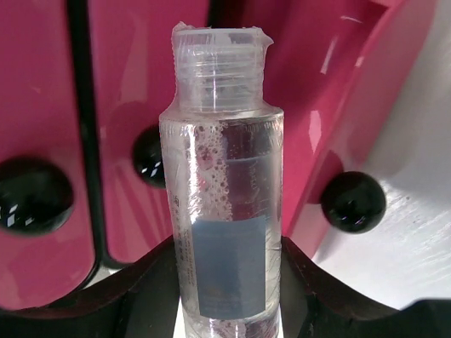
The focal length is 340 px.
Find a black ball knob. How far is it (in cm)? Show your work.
Pixel: (353, 203)
Edges: (325, 188), (382, 216)
Apparent span = sqrt((382 - 325)**2 + (216 - 188)**2) = 64 px
True span ~ 3.0 cm
Distance from the camera = focal length * true span / apparent span = 340 * 3.0 / 64 = 15.9 cm
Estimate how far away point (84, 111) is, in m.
0.136
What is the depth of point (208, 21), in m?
0.148
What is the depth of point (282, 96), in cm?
19.9
